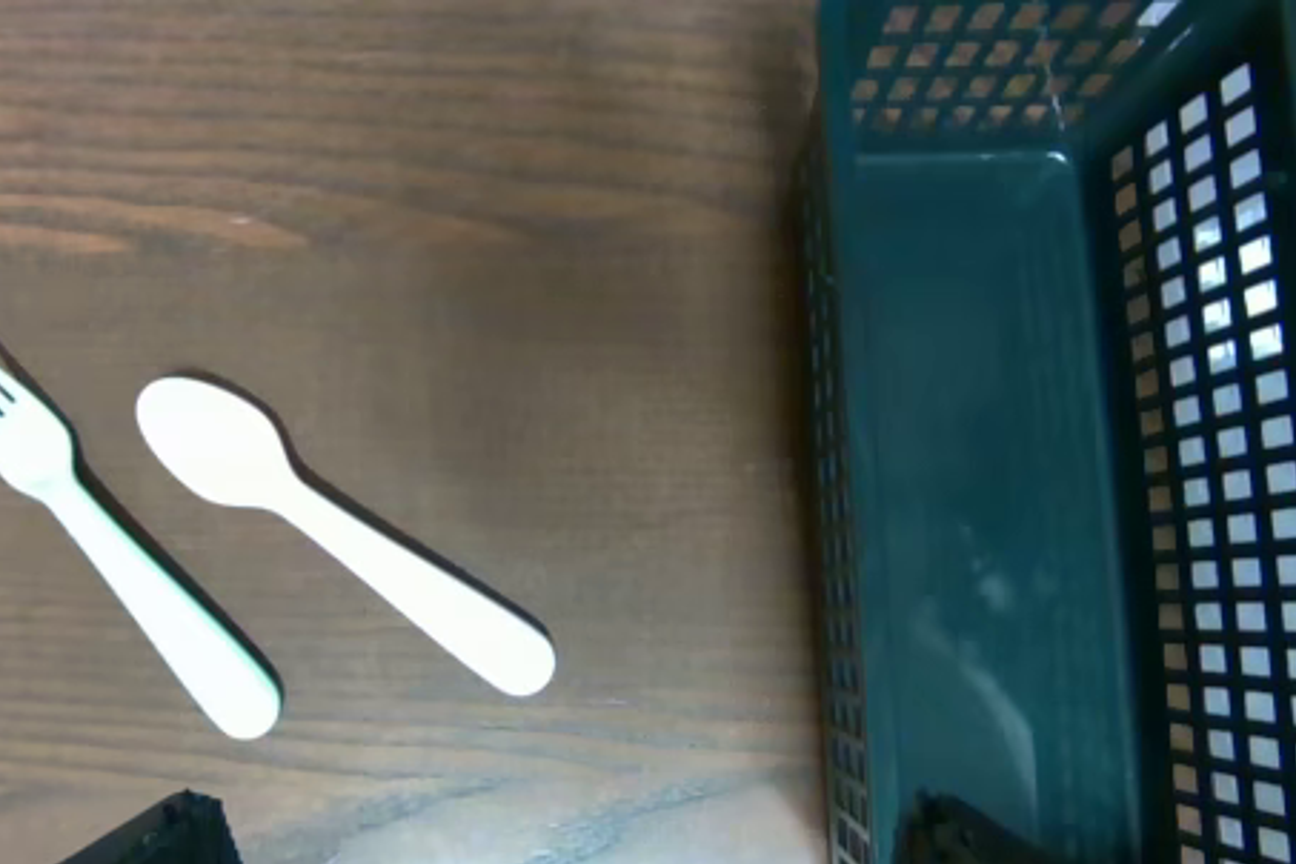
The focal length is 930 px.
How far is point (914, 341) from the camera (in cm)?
31.4
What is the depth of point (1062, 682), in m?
0.302
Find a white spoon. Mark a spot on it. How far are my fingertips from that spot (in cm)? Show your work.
Where the fingertips would meet: pixel (543, 845), depth ≈ 9.5 cm
White spoon: pixel (213, 433), depth ≈ 30.9 cm
Forward = object depth - fingertip depth = 30.9 - 9.5 = 21.4 cm
Right of the fingertips ≈ -11.2 cm
Down from the fingertips ≈ -6.1 cm
Straight-line distance = √(forward² + right² + down²) = √(21.4² + (-11.2)² + (-6.1)²) = 24.9 cm
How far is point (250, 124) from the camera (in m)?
0.324
